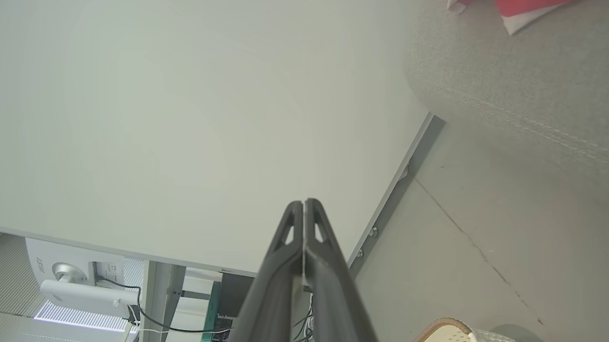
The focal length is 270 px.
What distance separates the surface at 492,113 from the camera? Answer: About 0.222 metres
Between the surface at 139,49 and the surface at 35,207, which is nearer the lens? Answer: The surface at 139,49
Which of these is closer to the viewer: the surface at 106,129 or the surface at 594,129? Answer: The surface at 594,129
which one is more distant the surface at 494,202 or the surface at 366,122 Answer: The surface at 366,122
